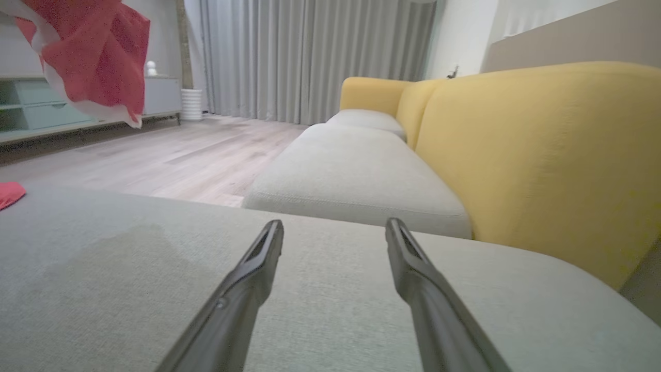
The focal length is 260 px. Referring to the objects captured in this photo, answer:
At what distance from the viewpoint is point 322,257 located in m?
0.308

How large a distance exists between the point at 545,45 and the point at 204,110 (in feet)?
13.033

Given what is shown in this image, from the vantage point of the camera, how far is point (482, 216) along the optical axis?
59.9 cm

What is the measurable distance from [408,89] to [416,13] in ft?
4.908

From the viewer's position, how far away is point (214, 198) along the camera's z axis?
1.264 meters

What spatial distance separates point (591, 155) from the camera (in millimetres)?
416

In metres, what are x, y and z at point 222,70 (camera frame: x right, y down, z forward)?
(-1.495, -1.886, 3.483)

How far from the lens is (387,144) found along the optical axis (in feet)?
3.483

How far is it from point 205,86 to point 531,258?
13.866 feet

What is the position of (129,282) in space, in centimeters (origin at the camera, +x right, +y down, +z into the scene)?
(-19.3, 7.3, 23.8)

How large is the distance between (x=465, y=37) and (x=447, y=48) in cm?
45.4

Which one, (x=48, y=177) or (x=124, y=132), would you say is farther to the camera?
(x=124, y=132)

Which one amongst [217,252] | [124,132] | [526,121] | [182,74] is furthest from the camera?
[182,74]

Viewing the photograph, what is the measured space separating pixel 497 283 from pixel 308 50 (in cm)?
366.6

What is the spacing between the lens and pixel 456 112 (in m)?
0.915

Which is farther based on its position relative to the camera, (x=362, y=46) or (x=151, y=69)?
(x=362, y=46)

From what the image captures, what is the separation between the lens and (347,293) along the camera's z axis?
0.837 ft

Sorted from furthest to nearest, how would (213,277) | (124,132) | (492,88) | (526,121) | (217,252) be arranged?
1. (124,132)
2. (492,88)
3. (526,121)
4. (217,252)
5. (213,277)

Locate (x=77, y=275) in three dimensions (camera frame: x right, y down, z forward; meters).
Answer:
(-0.249, 0.068, 0.240)

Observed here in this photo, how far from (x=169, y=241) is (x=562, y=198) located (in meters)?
0.641

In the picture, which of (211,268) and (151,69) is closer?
(211,268)

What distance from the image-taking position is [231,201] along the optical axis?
4.136 ft

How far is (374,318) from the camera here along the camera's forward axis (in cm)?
23.2
